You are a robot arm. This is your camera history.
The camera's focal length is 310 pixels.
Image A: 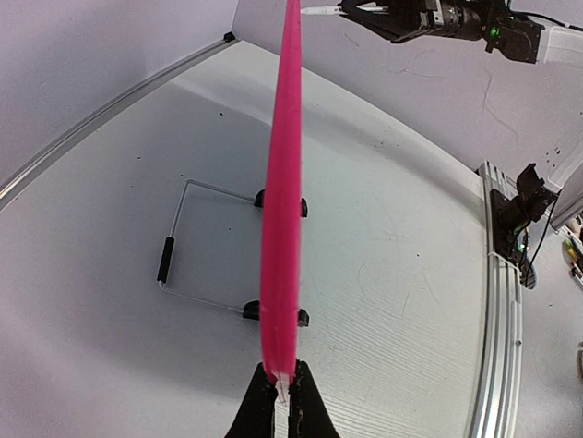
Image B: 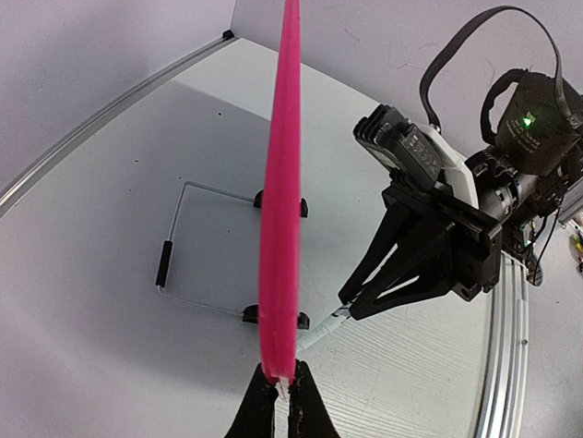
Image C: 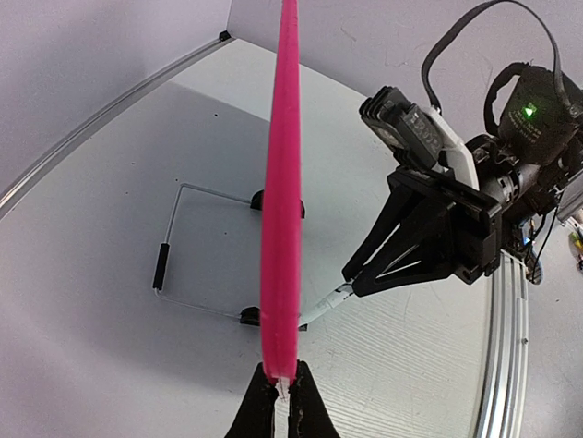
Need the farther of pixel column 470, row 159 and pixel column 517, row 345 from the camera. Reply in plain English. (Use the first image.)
Pixel column 470, row 159, it's more distant.
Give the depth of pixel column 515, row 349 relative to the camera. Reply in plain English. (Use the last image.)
Looks like 0.394 metres.
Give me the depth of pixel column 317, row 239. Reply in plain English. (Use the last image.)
I'd say 0.423 metres.
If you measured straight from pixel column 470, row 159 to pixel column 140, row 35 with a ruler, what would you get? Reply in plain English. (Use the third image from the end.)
I get 0.810 metres.
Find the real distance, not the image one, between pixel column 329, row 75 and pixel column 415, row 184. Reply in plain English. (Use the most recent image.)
I get 0.590 metres.
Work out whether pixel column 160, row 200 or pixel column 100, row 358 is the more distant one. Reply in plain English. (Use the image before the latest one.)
Pixel column 160, row 200 is further.
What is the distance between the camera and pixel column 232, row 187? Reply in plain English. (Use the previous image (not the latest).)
0.431 metres from the camera.
